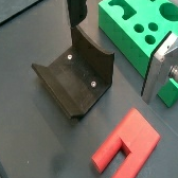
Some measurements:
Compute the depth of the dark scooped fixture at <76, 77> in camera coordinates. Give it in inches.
13.5
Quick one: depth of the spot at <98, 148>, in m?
0.269
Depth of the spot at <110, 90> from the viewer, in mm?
336
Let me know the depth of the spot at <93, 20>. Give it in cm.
42.9
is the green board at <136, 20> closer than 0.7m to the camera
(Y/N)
Y
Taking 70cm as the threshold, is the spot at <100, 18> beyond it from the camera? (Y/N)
N
